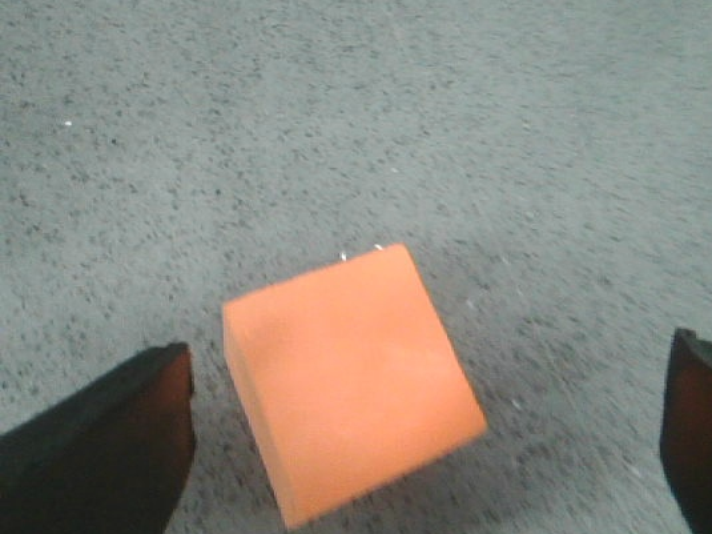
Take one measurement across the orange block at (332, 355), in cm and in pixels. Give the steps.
Actual size ≈ 6.3 cm
Edges: (297, 277), (389, 480)
Apparent size = sqrt((389 - 297)^2 + (480 - 277)^2) = 223 px
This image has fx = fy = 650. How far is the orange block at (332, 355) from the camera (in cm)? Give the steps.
Distance from the camera = focal length * actual size / apparent size = 650 * 6.3 / 223 = 18.4 cm
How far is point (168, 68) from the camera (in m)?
0.289
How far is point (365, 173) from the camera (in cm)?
28.9
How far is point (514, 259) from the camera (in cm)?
28.9
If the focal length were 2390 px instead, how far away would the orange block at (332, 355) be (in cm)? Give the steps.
Distance from the camera = focal length * actual size / apparent size = 2390 * 6.3 / 223 = 67.5 cm
